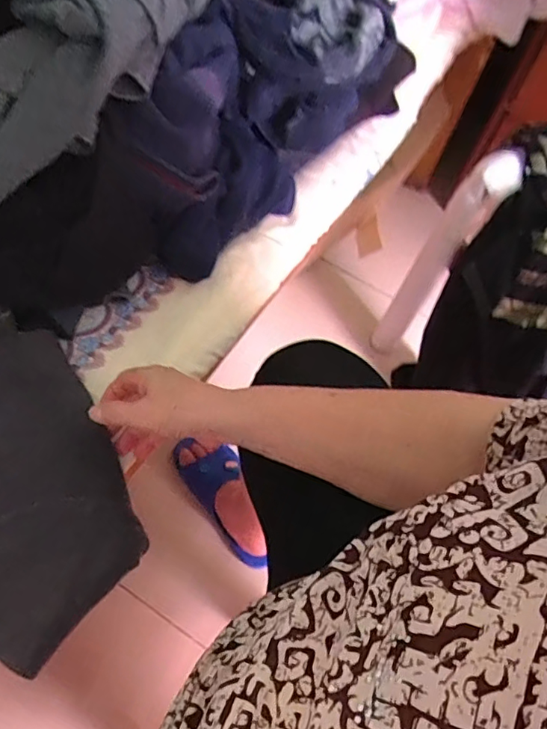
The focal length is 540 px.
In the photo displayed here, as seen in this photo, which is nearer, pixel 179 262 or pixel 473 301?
pixel 179 262

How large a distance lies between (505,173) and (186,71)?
0.485 metres

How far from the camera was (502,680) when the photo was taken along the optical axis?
21.1 cm

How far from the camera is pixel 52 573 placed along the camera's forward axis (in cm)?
42.2

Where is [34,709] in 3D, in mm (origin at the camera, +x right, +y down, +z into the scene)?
(-350, 506, 722)

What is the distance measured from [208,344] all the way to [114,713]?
0.590m

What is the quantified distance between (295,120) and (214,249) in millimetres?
179

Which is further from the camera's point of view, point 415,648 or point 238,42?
point 238,42

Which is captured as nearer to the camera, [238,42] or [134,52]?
[134,52]

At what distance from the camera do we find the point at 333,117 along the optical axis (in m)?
0.679

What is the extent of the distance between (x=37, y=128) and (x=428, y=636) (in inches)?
18.80

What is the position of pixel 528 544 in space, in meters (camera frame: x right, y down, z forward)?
(0.117, 0.085, 0.256)

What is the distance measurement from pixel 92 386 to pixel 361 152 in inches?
21.38

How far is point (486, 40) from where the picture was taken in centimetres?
105.0

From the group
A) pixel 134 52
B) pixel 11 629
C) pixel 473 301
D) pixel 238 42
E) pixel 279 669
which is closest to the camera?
pixel 279 669

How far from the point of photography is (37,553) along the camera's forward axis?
424 millimetres

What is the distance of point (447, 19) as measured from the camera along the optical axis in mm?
1013

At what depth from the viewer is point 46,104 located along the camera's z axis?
1.495 ft

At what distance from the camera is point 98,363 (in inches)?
22.77

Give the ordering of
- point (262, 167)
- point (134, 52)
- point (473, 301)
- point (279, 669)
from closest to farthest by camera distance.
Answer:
point (279, 669)
point (134, 52)
point (262, 167)
point (473, 301)

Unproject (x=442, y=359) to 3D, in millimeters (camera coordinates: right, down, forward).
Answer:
(310, -5, 1038)

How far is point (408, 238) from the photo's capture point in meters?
1.269

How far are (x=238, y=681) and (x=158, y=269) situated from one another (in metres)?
0.490
